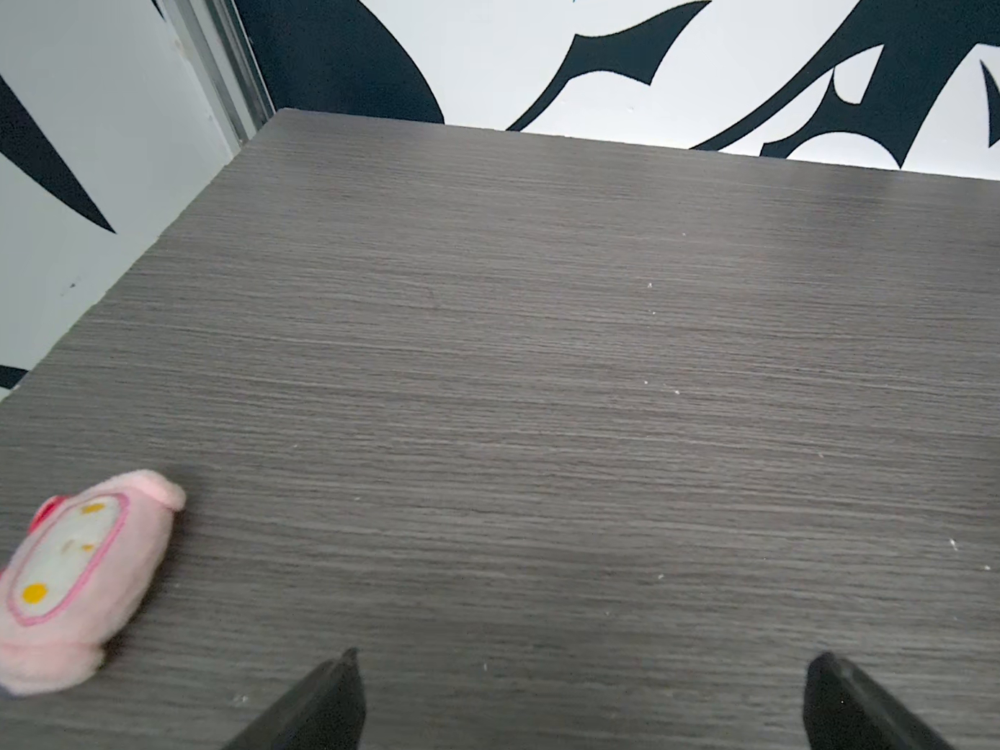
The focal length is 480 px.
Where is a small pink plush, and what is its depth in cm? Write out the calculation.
Position in the image: (73, 585)
Edges: (21, 541), (132, 614)
Size in pixels = √((132 - 21)² + (614 - 541)²) = 133 px
Real size ≈ 3.8 cm
Depth = focal length · real size / size in pixels = 480 · 3.8 / 133 = 13.7 cm
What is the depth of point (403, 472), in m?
0.194
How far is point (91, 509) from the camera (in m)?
0.152
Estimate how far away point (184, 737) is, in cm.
13.7
